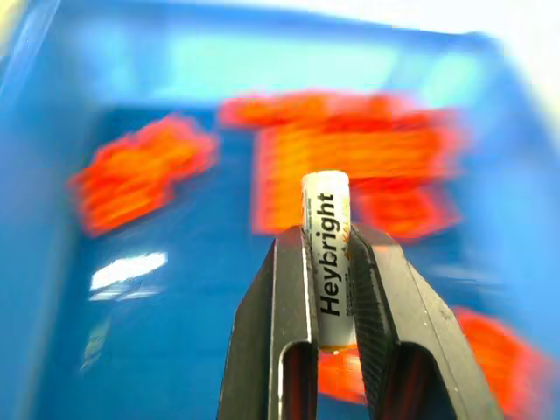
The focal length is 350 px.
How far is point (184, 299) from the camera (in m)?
0.154
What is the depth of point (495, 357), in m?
0.148
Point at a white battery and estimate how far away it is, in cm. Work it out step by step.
Pixel: (325, 188)
Edges: (324, 171), (332, 350)
Size in pixels = sqrt((332 - 324)^2 + (350 - 171)^2) = 179 px
True size: about 4.7 cm
Depth = focal length * true size / size in pixels = 350 * 4.7 / 179 = 9.2 cm
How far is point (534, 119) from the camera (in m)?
0.161
